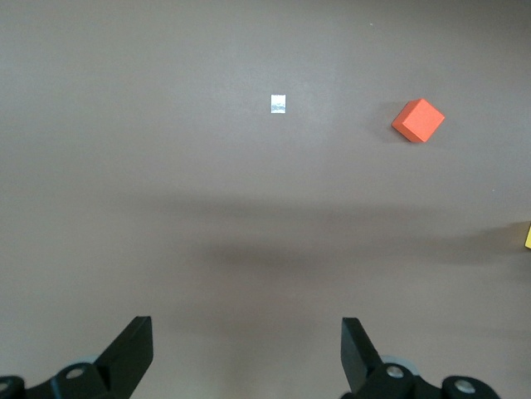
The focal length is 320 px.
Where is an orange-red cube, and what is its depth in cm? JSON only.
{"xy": [419, 120], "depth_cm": 50.0}
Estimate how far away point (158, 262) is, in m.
0.592
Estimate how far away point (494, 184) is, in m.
0.566
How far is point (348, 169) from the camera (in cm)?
56.2
